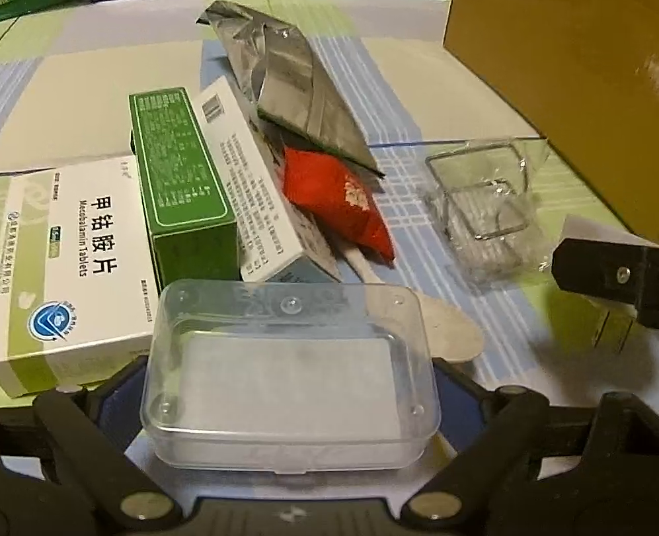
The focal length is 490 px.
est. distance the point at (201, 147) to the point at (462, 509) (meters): 0.175
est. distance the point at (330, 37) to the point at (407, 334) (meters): 0.359
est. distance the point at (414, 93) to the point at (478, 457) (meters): 0.337
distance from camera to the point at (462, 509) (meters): 0.062
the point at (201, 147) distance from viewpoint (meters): 0.197
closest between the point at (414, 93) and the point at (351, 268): point at (351, 268)
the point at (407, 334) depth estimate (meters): 0.149
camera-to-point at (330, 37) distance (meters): 0.422
